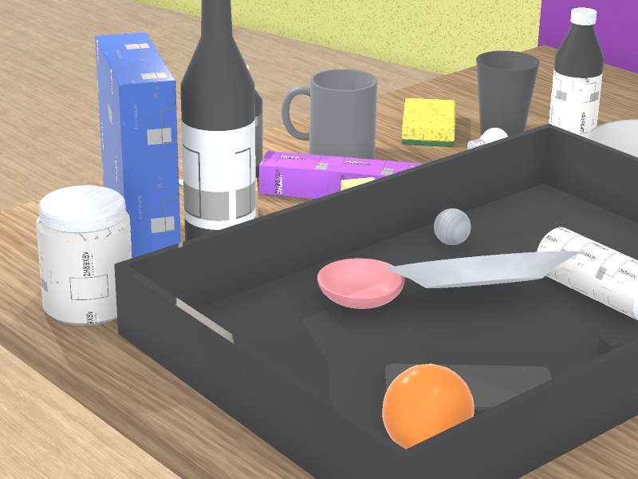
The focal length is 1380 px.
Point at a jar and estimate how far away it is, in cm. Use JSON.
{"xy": [81, 252], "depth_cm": 129.4}
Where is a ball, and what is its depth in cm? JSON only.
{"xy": [452, 227], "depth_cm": 147.6}
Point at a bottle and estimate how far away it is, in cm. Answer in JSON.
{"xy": [577, 76], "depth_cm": 167.5}
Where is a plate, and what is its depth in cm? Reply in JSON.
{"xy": [483, 269], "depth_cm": 126.7}
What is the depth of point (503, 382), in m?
1.232
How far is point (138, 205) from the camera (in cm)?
138.1
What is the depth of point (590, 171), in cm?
159.3
